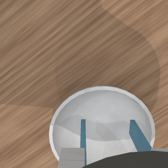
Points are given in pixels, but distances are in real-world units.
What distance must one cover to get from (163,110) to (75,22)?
4.94 inches

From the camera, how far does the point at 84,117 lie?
0.19 meters

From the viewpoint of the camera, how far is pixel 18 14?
0.541 ft

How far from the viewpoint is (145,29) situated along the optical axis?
0.548 feet

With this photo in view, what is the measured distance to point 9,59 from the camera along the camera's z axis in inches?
6.91

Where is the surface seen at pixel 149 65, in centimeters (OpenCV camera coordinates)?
(6.3, -1.8, 17.5)

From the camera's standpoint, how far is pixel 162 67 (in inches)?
6.93

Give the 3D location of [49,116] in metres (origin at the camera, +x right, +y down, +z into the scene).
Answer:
(-0.036, 0.034, 0.190)

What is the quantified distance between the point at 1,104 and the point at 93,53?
10.9cm

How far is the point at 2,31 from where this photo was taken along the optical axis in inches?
6.65

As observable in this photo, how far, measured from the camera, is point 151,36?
168mm

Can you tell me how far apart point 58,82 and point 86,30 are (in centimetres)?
5.7

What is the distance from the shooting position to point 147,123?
16.3 cm

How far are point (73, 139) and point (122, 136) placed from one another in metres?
0.05

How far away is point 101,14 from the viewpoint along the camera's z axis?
0.16m

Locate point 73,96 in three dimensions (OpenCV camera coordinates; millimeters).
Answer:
(-9, 10, 151)
